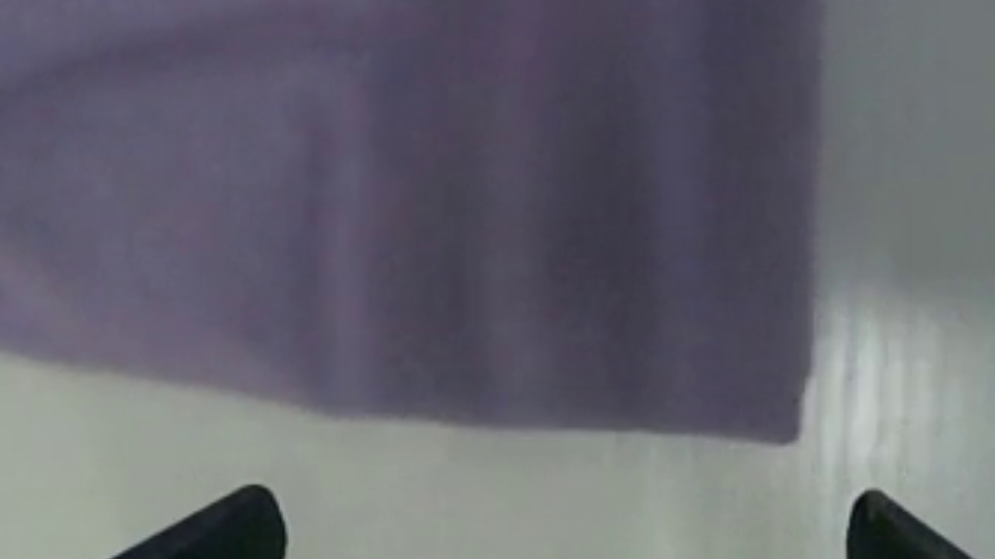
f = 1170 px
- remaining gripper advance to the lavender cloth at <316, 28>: 0.077m
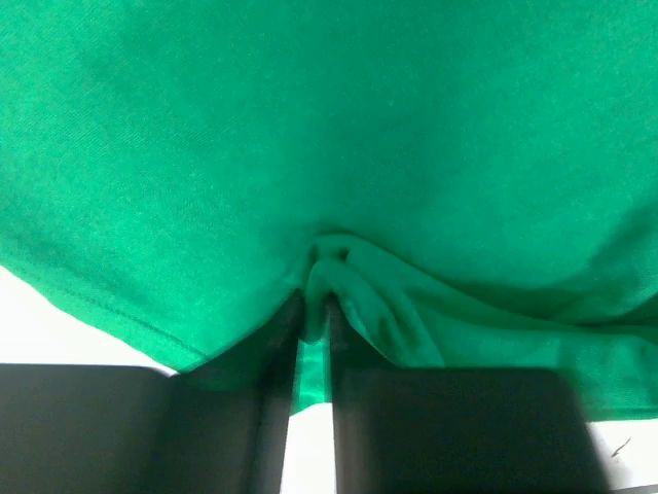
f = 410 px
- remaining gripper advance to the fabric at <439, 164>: 0.016m
